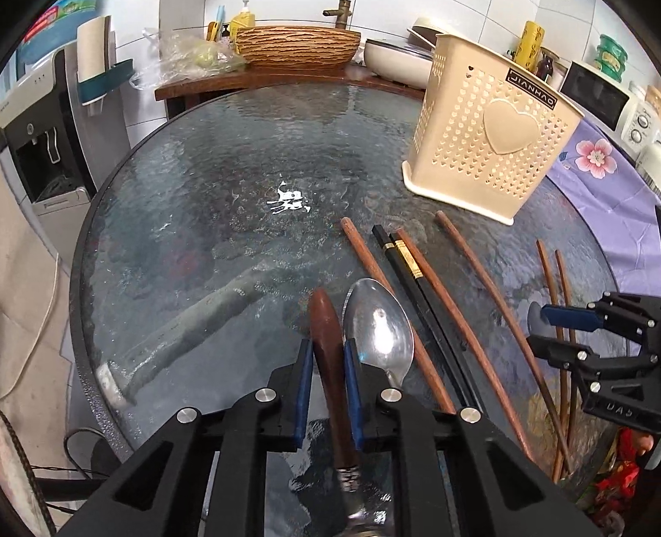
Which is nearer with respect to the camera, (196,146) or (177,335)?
(177,335)

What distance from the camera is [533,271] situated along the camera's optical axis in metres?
0.200

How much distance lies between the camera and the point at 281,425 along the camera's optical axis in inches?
2.48

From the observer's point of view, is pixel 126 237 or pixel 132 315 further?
pixel 126 237

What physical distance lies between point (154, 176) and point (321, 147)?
186 mm

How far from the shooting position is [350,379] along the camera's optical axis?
0.085 meters

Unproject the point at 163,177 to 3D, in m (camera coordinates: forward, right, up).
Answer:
(0.212, -0.167, 0.093)

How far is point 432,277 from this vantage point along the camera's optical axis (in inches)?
6.50

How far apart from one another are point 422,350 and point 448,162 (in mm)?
165

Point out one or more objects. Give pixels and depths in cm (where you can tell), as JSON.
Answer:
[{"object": "metal-bowled spoon", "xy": [328, 354], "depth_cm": 11.1}, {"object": "plain steel spoon", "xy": [379, 333], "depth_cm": 11.9}, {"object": "round textured-glass table", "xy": [194, 198]}]

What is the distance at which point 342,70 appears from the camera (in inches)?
25.11

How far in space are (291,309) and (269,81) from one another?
0.656m

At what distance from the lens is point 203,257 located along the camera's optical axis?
0.160 meters

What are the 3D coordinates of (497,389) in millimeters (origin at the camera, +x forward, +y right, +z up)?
(121, 102, -72)

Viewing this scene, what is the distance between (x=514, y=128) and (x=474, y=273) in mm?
132

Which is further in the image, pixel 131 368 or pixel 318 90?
pixel 318 90

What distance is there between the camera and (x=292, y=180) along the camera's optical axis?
22.4 cm

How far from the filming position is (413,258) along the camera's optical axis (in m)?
0.176
